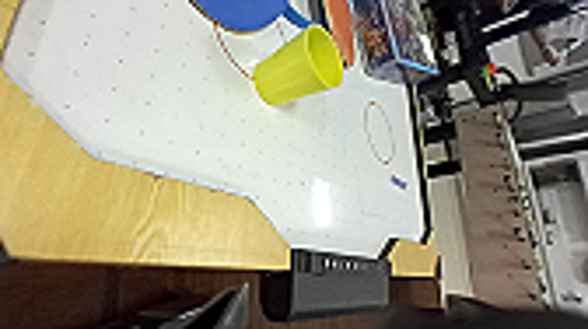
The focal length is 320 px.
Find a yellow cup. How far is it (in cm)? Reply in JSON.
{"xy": [299, 71], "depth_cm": 33.4}
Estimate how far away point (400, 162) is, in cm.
68.5
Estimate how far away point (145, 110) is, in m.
0.260
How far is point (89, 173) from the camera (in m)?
0.203
